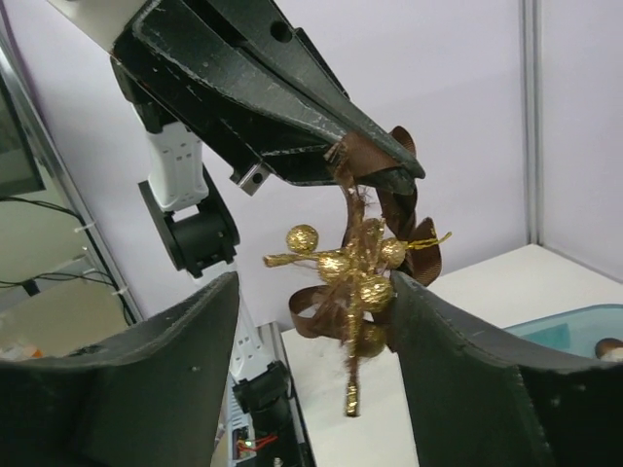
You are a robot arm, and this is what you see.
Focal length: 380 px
Q1. What's the camera's distance to the point at (192, 42)? Tell me briefly.
A1. Somewhere near 15 centimetres.

Q2. nearer the camera? the point at (221, 283) or the point at (505, 62)
Answer in a sentence.
A2. The closer one is the point at (221, 283).

Q3. The point at (521, 317) is less than 100 centimetres from camera, true? Write 1 for yes and 0 for no.
A3. 1

Q4. How far is the point at (221, 283) to the point at (474, 344)? Tell me briefly.
A4. approx 8 centimetres

Q5. Measure the straight-line distance from the point at (180, 273) to the point at (192, 42). Tell me briefly.
A5. ~78 centimetres

Q6. From this vantage point, how far off is the point at (310, 221)? Tell me briefly.
A6. 89 centimetres, roughly.

